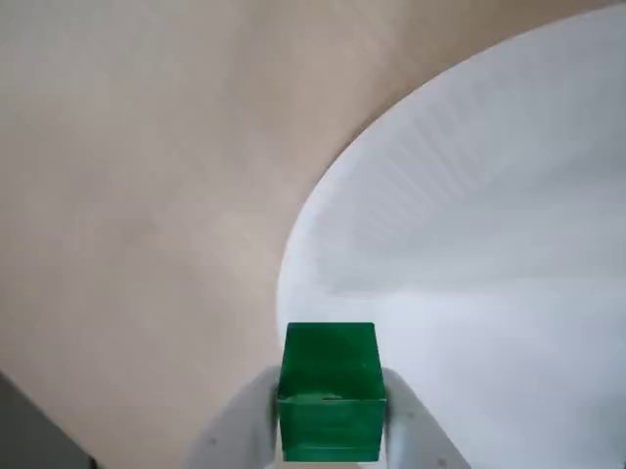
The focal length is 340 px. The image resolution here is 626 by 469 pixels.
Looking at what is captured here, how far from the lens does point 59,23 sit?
0.469ft

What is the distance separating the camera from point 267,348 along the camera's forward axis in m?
0.185
